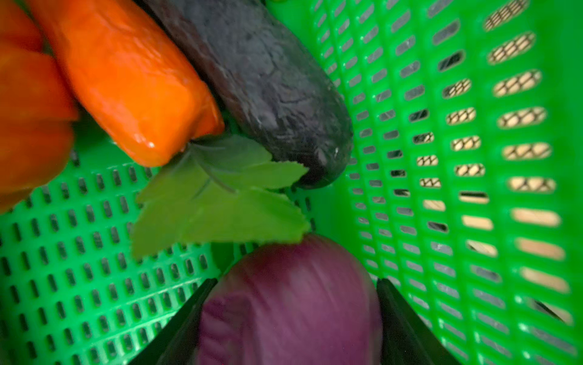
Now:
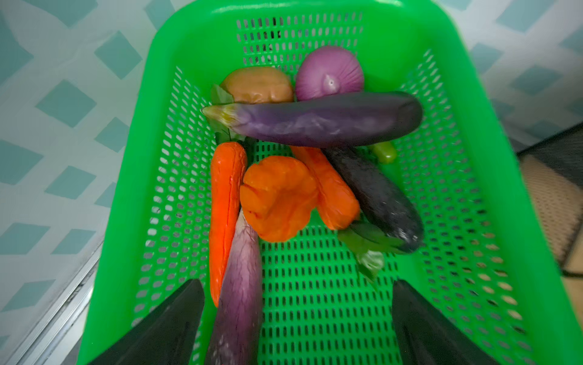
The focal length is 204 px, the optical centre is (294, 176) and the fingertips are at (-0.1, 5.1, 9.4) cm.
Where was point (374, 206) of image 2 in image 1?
[240, 91]
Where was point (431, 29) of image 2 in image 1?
out of view
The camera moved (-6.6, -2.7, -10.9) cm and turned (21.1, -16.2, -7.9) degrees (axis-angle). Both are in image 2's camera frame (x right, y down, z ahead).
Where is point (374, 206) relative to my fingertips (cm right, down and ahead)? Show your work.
Same point in image 1: (240, 91)
Lens distortion: small
Corrected for the turn = (240, 91) rotated by (-21.1, 16.2, 7.9) degrees = (307, 170)
Shift in x = 307 - 374 = -67 px
Pixels from centre = 307 - 294 = 13 px
Depth = (focal length * move right - pixels from centre * move ahead) / shift = (204 * (-6.6) - 13 * (-10.9)) / (-67) = (-1346.4 - (-141.7)) / (-67) = -1204.7 / (-67) = 18.0 cm
Right of the camera: about 7.1 cm
Down from the camera: about 2.5 cm
From the fingertips = (right, down, depth) - fingertips = (7.1, 2.5, 18.0) - (-0.1, 5.1, 9.4) = (7.2, -2.6, 8.6) cm
Between the fingers? no
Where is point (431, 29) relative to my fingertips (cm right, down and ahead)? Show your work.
Same point in image 1: out of view, so can't triangulate
Estimated depth: about 18.5 cm
Right of the camera: about 12.4 cm
Down from the camera: about -12.4 cm
From the fingertips = (right, down, depth) - fingertips = (12.4, -12.4, 18.5) - (-0.1, 5.1, 9.4) = (12.5, -17.5, 9.1) cm
Between the fingers? no
